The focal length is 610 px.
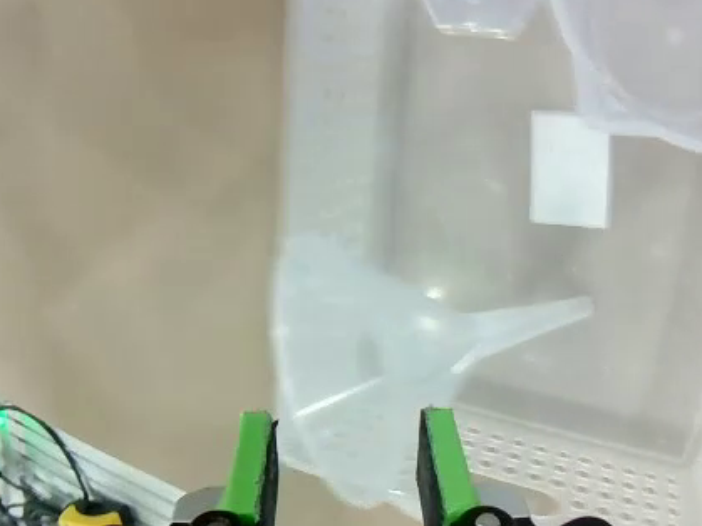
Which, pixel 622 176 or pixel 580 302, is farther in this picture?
pixel 580 302

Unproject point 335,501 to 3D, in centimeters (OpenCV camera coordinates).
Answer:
(-0.9, 15.3, 36.8)

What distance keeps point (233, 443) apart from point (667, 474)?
273 millimetres

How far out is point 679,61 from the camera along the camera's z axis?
9.31 inches

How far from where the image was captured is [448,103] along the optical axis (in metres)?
0.284

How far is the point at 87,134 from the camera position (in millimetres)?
378

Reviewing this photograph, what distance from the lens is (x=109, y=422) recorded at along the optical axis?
43.9 centimetres

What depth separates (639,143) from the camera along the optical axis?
25.3cm

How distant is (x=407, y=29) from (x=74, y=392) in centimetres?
37.3

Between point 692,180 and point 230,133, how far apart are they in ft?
0.800

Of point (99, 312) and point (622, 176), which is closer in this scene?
point (622, 176)

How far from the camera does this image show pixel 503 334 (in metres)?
0.300

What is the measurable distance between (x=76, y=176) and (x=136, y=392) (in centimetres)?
16.2

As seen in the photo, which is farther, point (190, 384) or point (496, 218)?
point (190, 384)

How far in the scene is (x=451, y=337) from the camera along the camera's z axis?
12.11 inches

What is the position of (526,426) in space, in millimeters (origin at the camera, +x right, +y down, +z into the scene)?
(95, 86, 307)

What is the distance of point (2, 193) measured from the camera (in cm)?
43.0

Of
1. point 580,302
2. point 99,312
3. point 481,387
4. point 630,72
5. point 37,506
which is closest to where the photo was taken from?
point 630,72

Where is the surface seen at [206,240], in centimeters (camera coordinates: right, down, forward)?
(-8.7, -1.4, 35.9)

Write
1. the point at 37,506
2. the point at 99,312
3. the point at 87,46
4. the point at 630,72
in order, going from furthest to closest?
the point at 37,506 > the point at 99,312 > the point at 87,46 > the point at 630,72

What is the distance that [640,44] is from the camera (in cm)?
24.2

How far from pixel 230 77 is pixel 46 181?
7.08 inches

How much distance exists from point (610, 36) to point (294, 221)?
0.166m
